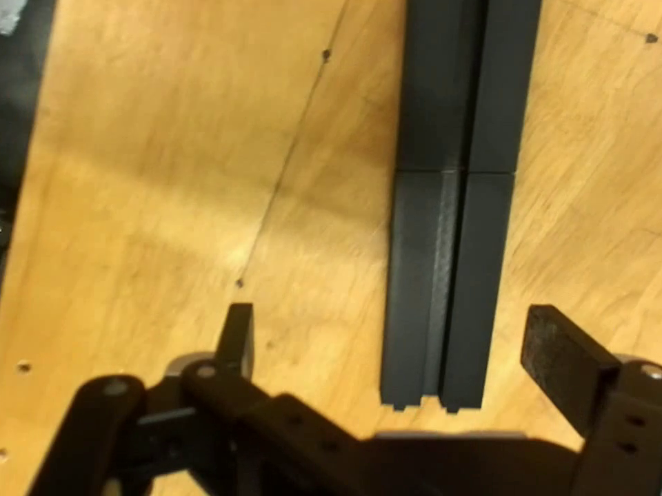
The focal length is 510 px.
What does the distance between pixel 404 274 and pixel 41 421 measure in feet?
0.902

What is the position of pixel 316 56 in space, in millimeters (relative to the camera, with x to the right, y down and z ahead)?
(-8, -103, 273)

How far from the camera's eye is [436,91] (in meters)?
0.275

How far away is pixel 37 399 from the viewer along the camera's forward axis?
34.0 centimetres

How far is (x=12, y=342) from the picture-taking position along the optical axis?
12.82 inches

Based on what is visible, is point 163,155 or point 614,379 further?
point 163,155

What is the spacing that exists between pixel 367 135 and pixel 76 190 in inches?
6.92

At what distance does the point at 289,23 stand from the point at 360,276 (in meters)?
0.150

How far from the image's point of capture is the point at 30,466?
0.358 m

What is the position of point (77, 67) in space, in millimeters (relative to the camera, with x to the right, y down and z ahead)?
(-140, -100, 271)

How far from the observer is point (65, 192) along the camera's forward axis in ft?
0.965

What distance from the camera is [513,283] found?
318 mm

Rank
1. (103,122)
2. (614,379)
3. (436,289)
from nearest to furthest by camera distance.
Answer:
(614,379), (103,122), (436,289)

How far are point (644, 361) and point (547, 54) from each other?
20.4 centimetres

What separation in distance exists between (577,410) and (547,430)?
9.71 inches

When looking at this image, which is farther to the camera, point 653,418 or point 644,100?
point 644,100

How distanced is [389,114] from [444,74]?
0.035 metres

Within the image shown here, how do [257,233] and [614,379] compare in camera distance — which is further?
[257,233]

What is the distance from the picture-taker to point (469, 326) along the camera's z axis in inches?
12.41

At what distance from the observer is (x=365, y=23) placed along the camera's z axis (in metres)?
0.269

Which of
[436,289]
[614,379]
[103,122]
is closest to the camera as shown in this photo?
[614,379]

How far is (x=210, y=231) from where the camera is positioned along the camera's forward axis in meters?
0.304

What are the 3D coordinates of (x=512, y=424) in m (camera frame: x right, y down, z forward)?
(0.122, 0.119, 0.351)
